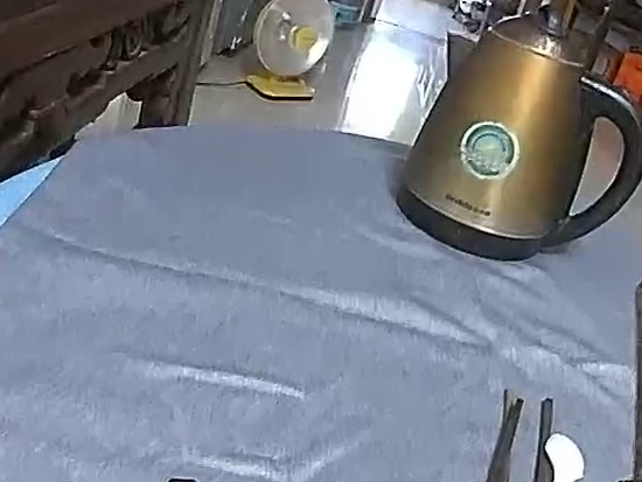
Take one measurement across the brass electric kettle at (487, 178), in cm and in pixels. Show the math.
Real span ≈ 21.3 cm
Edge pixels: (428, 232), (597, 79)
Apparent span = sqrt((597 - 428)^2 + (232 - 79)^2) = 228 px
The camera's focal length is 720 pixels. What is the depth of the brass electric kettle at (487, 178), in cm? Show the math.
Distance = focal length * real span / apparent span = 720 * 21.3 / 228 = 67.3 cm
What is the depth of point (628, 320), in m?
0.650
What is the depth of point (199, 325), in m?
0.450
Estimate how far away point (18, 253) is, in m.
0.441
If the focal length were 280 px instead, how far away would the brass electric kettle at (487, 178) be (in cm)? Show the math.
Distance = focal length * real span / apparent span = 280 * 21.3 / 228 = 26.2 cm
